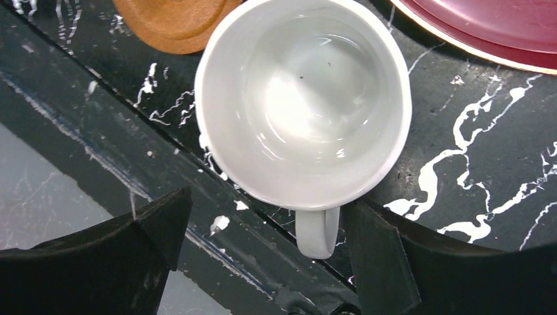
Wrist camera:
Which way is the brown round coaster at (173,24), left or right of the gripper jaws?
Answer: Relative to my fingers, the brown round coaster at (173,24) is on my left.
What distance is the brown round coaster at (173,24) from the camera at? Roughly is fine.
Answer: The depth of the brown round coaster at (173,24) is 20 cm.
